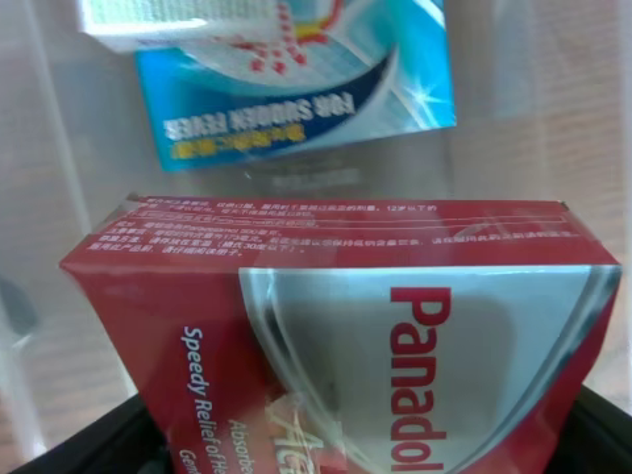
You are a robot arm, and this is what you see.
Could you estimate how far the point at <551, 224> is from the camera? About 6.1 cm
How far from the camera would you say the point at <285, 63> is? About 13.9 cm
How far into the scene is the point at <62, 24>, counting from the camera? About 16.8 cm
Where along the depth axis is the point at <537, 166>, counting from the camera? About 17.8 cm
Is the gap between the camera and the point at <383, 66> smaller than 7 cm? No
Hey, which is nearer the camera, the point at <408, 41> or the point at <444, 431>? The point at <444, 431>
